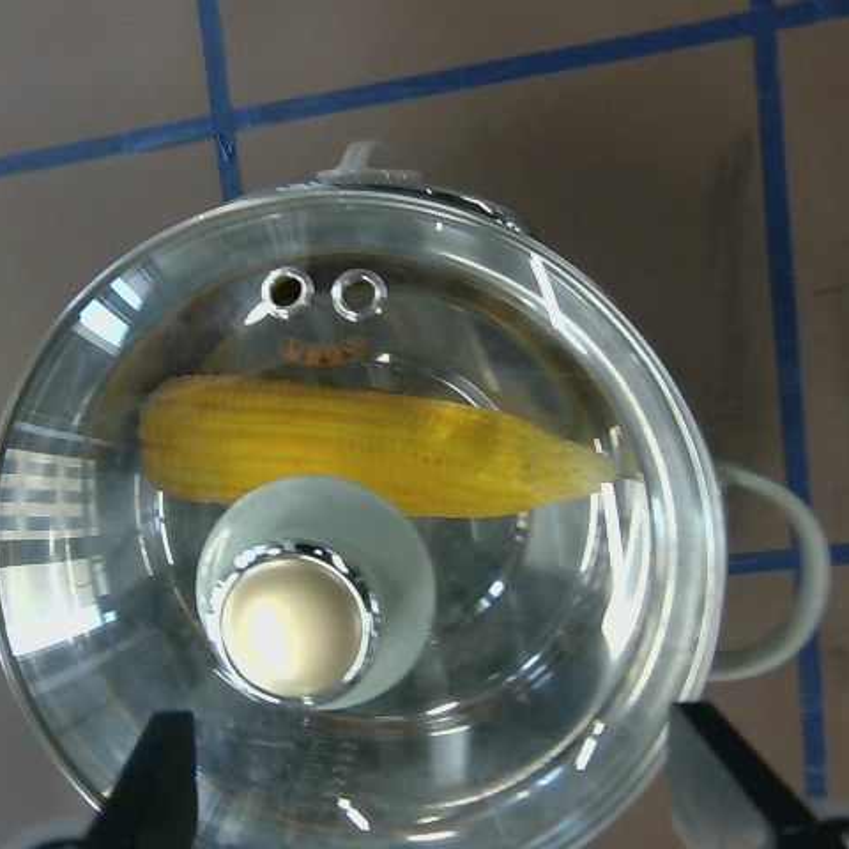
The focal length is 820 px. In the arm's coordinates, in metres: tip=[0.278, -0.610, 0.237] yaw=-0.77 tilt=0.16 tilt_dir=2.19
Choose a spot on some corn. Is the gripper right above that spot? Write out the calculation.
Corn: pixel (221, 437)
Spot straight below the gripper: (466, 529)
Gap right in the picture ≈ -0.090 m
Gap up in the picture ≈ 0.045 m
Picture right, in the arm's axes = (cos(yaw), sin(yaw)) = (cos(-0.77), sin(-0.77)) = (0.718, -0.696)
Picture up, in the arm's axes = (-sin(yaw), cos(yaw)) = (0.696, 0.718)
Move = gap right × picture right + gap up × picture up = -0.090 × (0.718, -0.696) + 0.045 × (0.696, 0.718) = (-0.033, 0.095) m
New position = tip + move = (0.278, -0.610) + (-0.033, 0.095) = (0.245, -0.515) m
Length of the move = √((-0.033)² + 0.095²) = 0.101 m
Lined up (within 0.02 m)? 0.101 ≥ 0.02, so no
